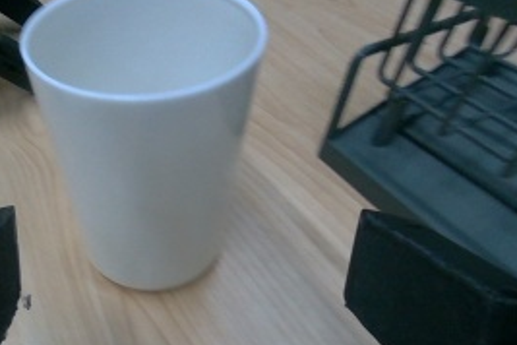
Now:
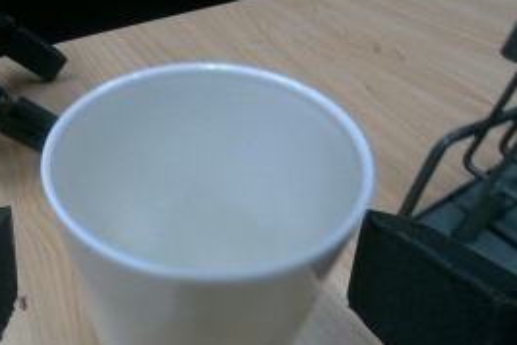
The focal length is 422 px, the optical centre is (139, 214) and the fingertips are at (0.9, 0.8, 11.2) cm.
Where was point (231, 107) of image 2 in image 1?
[168, 13]
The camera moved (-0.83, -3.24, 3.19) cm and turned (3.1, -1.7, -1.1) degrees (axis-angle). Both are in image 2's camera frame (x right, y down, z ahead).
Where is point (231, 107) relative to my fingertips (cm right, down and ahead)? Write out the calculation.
Match in image 1: (168, 13)
Lens distortion: small
Corrected for the turn = (168, 13) rotated by (-3.1, 1.7, 1.1) degrees = (183, 41)
Disparity in y = 41 − 107 = -66 px
Pixels from centre = 41 − 214 = -173 px
Depth = (focal length × move down − pixels from centre × move ahead) ÷ disparity = (422 × (-3.24) − (-173) × 3.19) ÷ (-66) = (-1367.28 − (-551.87)) ÷ (-66) = -815.41 ÷ (-66) = 12.4 cm
Right of the camera = (x − centre x) × depth ÷ focal length = (231 − 139) × 12.4 ÷ 422 = 2.7 cm
Down from the camera = (y − centre y) × depth ÷ focal length = (107 − 214) × 12.4 ÷ 422 = -3.1 cm
From the fingertips = (right, down, depth) − fingertips = (2.7, -3.1, 12.4) − (0.9, 0.8, 11.2) = (1.8, -3.9, 1.2) cm
Would the fingertips close on that exact spot? no
